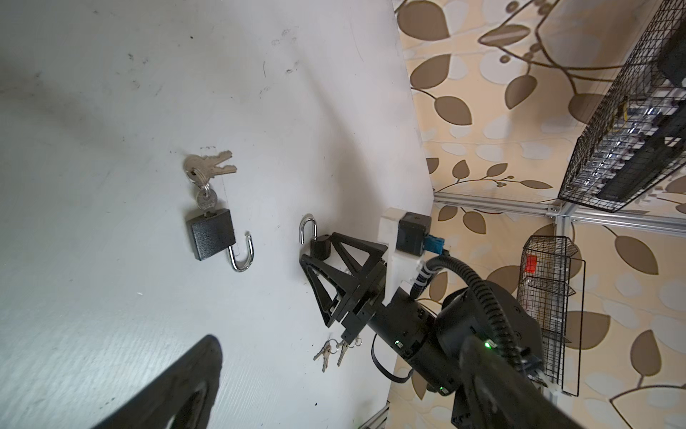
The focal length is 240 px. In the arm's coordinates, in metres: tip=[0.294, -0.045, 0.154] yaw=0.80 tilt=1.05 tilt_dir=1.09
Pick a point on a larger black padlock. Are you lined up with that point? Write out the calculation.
Larger black padlock: pixel (210, 228)
Going straight down, the gripper lands at: (159, 269)
Gap right in the picture ≈ 0.031 m
Gap up in the picture ≈ 0.022 m
Picture right, in the arm's axes = (cos(yaw), sin(yaw)) = (cos(0.80), sin(0.80)) = (0.697, 0.717)
Picture up, in the arm's axes = (-sin(yaw), cos(yaw)) = (-0.717, 0.697)
Move = gap right × picture right + gap up × picture up = 0.031 × (0.697, 0.717) + 0.022 × (-0.717, 0.697) = (0.006, 0.038) m
New position = tip + move = (0.294, -0.045) + (0.006, 0.038) = (0.300, -0.007) m
Length of the move = √(0.006² + 0.038²) = 0.038 m
Lined up (within 0.02 m)? 0.038 ≥ 0.02, so no
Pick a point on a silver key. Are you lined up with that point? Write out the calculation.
Silver key: pixel (201, 167)
Going straight down, the gripper lands at: (159, 269)
Gap right in the picture ≈ 0.033 m
Gap up in the picture ≈ 0.065 m
Picture right, in the arm's axes = (cos(yaw), sin(yaw)) = (cos(0.80), sin(0.80)) = (0.697, 0.717)
Picture up, in the arm's axes = (-sin(yaw), cos(yaw)) = (-0.717, 0.697)
Move = gap right × picture right + gap up × picture up = 0.033 × (0.697, 0.717) + 0.065 × (-0.717, 0.697) = (-0.024, 0.069) m
New position = tip + move = (0.294, -0.045) + (-0.024, 0.069) = (0.270, 0.024) m
Length of the move = √((-0.024)² + 0.069²) = 0.073 m
Lined up (within 0.02 m)? 0.073 ≥ 0.02, so no
